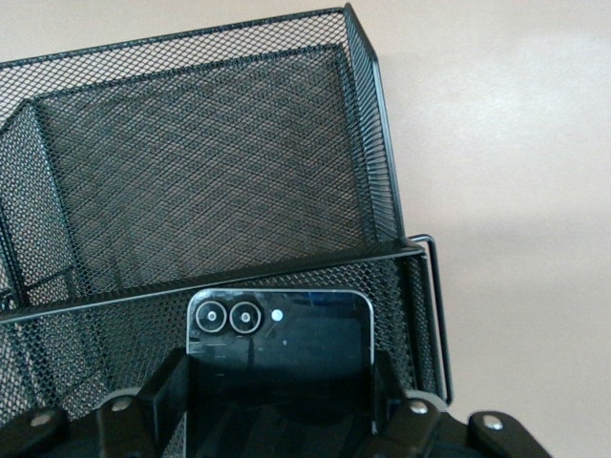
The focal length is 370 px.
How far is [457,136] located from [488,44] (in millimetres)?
75

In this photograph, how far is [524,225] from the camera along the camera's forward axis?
0.31 metres

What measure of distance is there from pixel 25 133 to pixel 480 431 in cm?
33.4

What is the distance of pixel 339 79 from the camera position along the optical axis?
28.7 cm

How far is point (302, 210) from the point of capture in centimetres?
30.2

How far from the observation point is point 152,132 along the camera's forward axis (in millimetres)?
289

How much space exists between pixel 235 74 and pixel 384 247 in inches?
7.60

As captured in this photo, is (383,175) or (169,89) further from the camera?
(169,89)

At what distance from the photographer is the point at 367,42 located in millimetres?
194

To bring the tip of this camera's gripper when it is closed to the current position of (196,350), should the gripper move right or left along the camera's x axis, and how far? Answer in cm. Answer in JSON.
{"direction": "left", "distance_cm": 3.4}

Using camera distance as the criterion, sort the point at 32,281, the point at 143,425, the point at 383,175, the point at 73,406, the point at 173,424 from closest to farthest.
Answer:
the point at 143,425 < the point at 173,424 < the point at 383,175 < the point at 32,281 < the point at 73,406

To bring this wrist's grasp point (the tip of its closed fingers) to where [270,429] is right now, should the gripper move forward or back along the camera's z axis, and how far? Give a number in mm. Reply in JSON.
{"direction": "back", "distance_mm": 18}

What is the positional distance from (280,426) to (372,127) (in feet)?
0.52

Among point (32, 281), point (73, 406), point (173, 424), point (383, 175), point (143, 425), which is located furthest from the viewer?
point (73, 406)

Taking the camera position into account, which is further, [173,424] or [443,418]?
[173,424]

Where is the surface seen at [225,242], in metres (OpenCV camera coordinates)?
(-0.067, 0.010, 0.304)

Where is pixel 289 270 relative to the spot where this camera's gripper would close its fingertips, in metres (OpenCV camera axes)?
(0.002, -0.041, 0.009)

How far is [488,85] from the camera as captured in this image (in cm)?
29.5

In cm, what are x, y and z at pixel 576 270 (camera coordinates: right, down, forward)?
(23.3, 3.5, 31.8)

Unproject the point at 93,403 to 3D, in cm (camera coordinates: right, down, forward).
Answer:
(-17.4, 14.0, 29.6)

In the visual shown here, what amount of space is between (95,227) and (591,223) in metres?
0.41

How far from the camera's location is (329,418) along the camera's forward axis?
146mm

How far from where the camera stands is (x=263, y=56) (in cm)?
28.3

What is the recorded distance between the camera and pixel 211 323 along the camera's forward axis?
5.76 inches

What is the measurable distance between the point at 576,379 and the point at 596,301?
0.240 feet

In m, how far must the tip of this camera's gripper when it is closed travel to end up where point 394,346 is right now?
0.07

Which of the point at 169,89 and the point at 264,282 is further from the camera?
the point at 169,89
